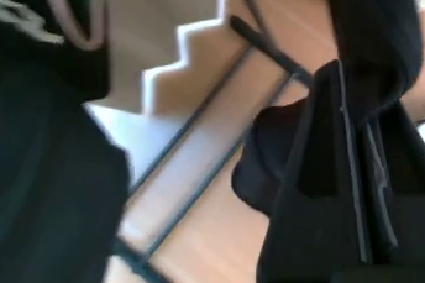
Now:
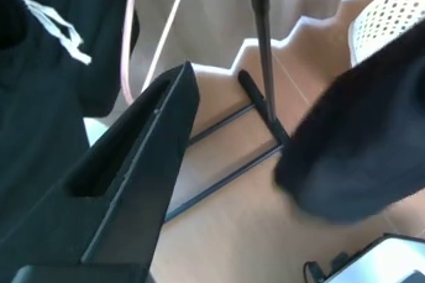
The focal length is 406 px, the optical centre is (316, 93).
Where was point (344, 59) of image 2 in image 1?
out of view
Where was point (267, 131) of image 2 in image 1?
[276, 66]
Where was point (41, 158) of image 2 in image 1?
[53, 146]
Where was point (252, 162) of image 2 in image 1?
[272, 100]
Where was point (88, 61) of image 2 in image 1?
[60, 41]
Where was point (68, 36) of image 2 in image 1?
[24, 18]
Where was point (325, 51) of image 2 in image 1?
out of view
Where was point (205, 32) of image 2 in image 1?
out of view
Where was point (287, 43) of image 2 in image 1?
out of view
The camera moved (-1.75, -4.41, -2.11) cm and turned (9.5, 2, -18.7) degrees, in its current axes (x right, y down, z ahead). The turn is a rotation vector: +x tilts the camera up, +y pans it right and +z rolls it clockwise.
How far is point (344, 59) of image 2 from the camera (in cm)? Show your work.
Match in image 1: out of view, so can't triangulate
Estimated depth ≈ 145.8 cm
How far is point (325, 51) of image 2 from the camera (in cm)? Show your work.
Match in image 1: out of view, so can't triangulate
Estimated depth ≈ 146.7 cm
